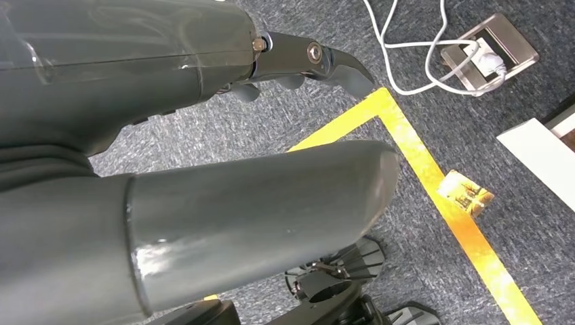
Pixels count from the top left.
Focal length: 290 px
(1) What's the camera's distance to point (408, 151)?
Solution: 611 mm
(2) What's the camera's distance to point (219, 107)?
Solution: 821 mm
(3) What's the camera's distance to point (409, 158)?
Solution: 609 mm
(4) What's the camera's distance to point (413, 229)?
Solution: 601 mm
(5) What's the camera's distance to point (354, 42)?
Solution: 675 mm
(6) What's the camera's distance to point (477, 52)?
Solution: 554 mm
